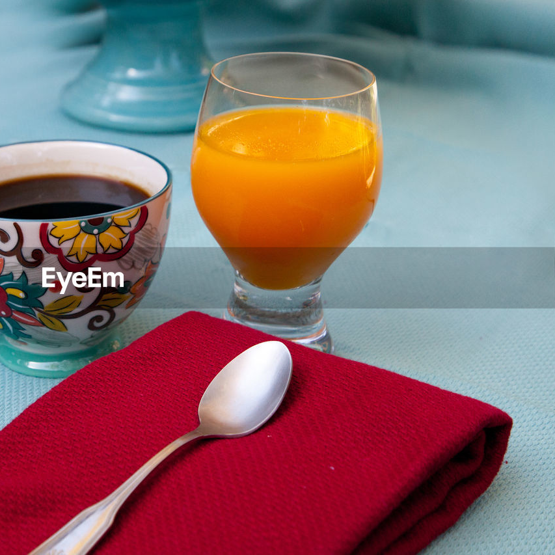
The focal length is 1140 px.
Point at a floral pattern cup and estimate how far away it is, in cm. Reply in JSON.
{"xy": [39, 253], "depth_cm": 48.3}
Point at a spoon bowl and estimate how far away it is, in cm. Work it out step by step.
Location: (246, 391)
Opposite edges: (205, 434), (286, 347)
Size in the image = sqrt((286 - 205)^2 + (434 - 347)^2) = 119 px
True size ≈ 4.7 cm
Depth = focal length * true size / size in the image = 1140 * 4.7 / 119 = 45.0 cm
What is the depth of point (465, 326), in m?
0.578
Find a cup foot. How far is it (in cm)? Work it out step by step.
Location: (53, 359)
Opposite edges: (0, 361), (121, 346)
Size in the image = sqrt((121 - 0)^2 + (361 - 346)^2) = 122 px
True size ≈ 5.8 cm
Depth = focal length * true size / size in the image = 1140 * 5.8 / 122 = 54.2 cm
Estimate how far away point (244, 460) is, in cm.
42.9
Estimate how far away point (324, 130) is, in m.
0.505
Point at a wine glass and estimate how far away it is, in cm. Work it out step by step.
Location: (285, 180)
Opposite edges: (278, 335), (293, 53)
Size in the image = sqrt((293 - 278)^2 + (335 - 53)^2) = 282 px
True size ≈ 12.8 cm
Depth = focal length * true size / size in the image = 1140 * 12.8 / 282 = 51.7 cm
